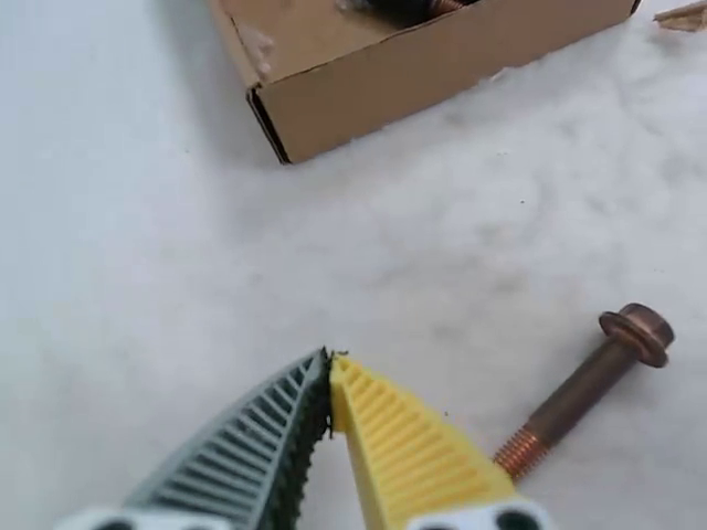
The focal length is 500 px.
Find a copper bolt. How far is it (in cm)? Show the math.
Position in the image: (584, 383)
Endpoints: (508, 439), (661, 316)
Size in pixels = sqrt((661 - 508)^2 + (439 - 316)^2) = 196 px
Real size ≈ 5.8 cm
Depth = focal length * real size / size in pixels = 500 * 5.8 / 196 = 14.8 cm
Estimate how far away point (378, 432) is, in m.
0.101
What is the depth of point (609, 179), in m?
0.183
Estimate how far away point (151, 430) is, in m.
0.176
